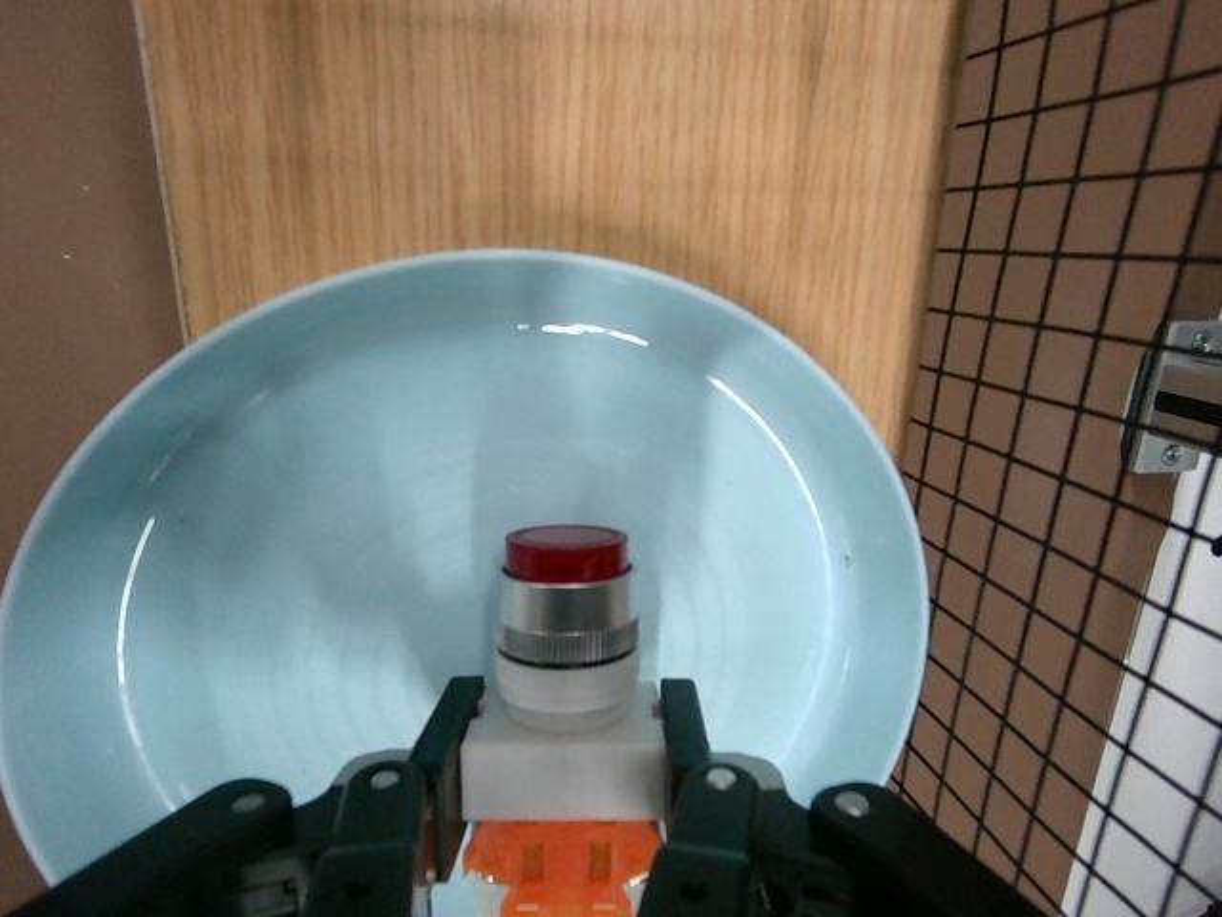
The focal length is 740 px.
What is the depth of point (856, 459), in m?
0.154
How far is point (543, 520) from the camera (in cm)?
15.8
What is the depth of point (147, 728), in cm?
14.8
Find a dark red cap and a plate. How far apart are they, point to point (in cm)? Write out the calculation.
Dark red cap: at (568, 553), depth ≈ 13.4 cm
Plate: at (323, 497), depth ≈ 14.6 cm
Difference across the image ≈ 5.0 cm
Depth difference = 14.6 - 13.4 = 1.2 cm
Distance = sqrt(difference across the image^2 + depth difference^2) = sqrt(5.0^2 + 1.2^2) = 5.1 cm
